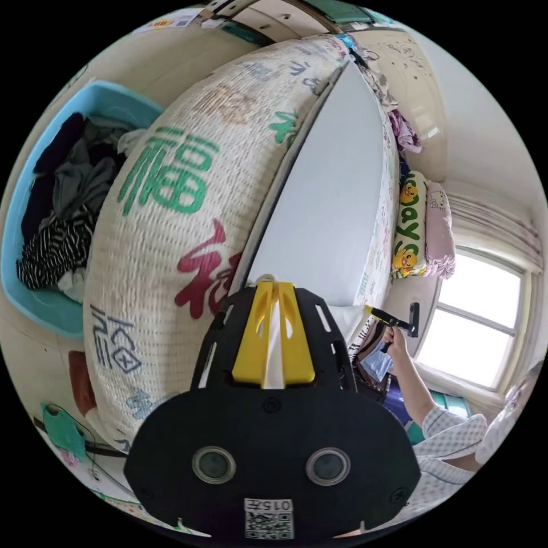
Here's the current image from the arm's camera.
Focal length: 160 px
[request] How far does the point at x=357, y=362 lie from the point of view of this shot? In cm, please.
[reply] About 91.4 cm.
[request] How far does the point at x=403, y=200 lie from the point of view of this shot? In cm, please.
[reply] About 103.8 cm.
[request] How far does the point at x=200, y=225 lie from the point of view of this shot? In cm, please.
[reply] About 15.4 cm.
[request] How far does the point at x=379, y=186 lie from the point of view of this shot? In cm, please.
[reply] About 53.6 cm.
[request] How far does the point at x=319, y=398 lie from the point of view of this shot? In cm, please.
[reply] About 4.7 cm.
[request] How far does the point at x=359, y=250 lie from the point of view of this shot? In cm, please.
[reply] About 45.0 cm.
